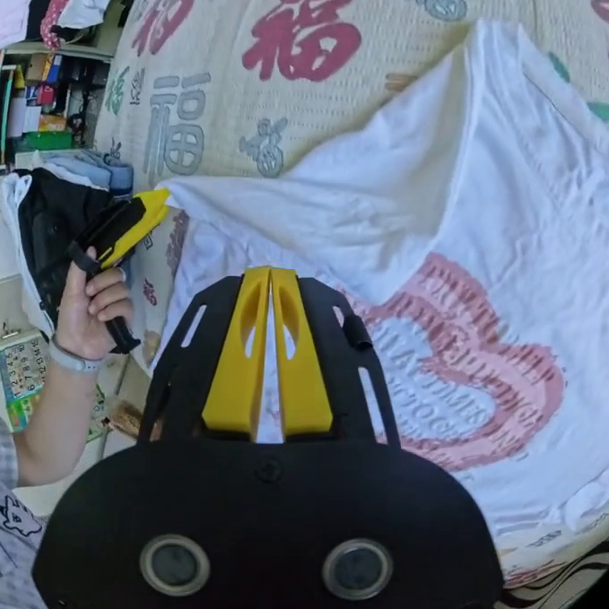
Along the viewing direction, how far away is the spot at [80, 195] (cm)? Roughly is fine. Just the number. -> 23
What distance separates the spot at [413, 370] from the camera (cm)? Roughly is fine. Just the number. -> 19
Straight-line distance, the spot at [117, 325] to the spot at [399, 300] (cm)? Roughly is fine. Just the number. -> 29
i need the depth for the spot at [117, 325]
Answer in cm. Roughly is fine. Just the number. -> 24
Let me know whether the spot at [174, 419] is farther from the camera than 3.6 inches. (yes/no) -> no
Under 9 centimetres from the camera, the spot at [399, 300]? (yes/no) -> no
